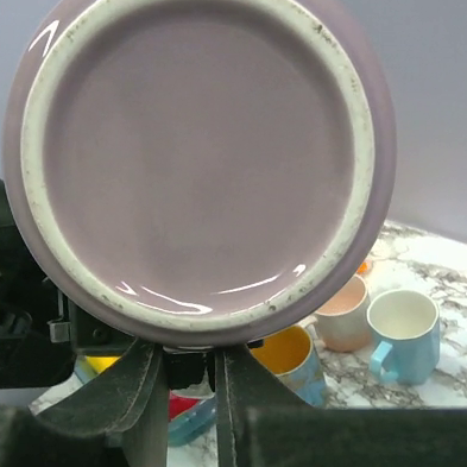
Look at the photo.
> In a mirror-image copy of this photo, is the blue mug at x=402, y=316 to the right or left of the purple cup?
left
> Would the blue mug be on the right or left hand side of a person looking over the camera's shoulder?
right
> Suppose you skip the blue mug except when it is nearer the camera than the purple cup. Do you skip the blue mug?
yes
> Raising the minimum range of a depth filter until one of the purple cup or the blue mug is dropped, which goes first?
the purple cup
